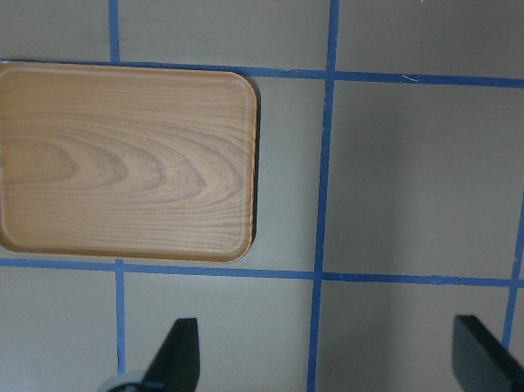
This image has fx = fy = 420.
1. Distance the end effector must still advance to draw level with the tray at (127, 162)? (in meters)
0.335 m
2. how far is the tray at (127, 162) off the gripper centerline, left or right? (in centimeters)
20.7 cm to the left
